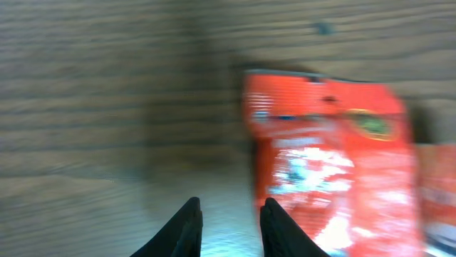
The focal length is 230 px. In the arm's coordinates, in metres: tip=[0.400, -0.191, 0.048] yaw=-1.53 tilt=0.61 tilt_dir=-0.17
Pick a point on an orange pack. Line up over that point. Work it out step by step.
Orange pack: pixel (328, 126)
Spot straight below the gripper: (215, 191)
Error right in the picture ≈ 0.069 m
Error up in the picture ≈ 0.042 m
Picture right, in the arm's axes = (cos(yaw), sin(yaw)) = (cos(-1.53), sin(-1.53)) = (0.041, -0.999)
Picture up, in the arm's axes = (-sin(yaw), cos(yaw)) = (0.999, 0.041)
Move = error right × picture right + error up × picture up = 0.069 × (0.041, -0.999) + 0.042 × (0.999, 0.041) = (0.045, -0.067) m
Target = tip + move = (0.400, -0.191) + (0.045, -0.067) = (0.445, -0.258) m
Length of the move = √(0.045² + (-0.067)²) = 0.081 m
Lined up already (within 0.02 m)? 0.081 ≥ 0.02, so no
